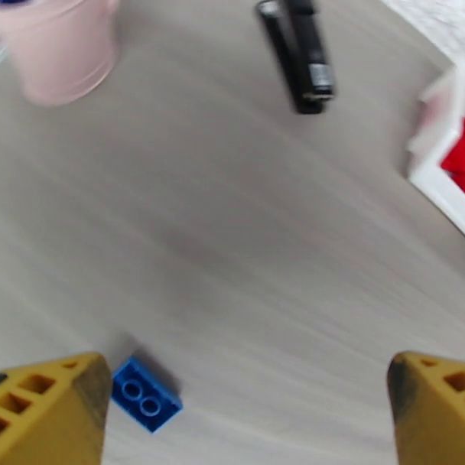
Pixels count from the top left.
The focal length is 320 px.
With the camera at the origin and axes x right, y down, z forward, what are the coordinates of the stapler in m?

0.041, -0.182, 0.241

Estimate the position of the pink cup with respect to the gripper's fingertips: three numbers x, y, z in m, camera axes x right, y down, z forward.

-0.124, -0.169, 0.066

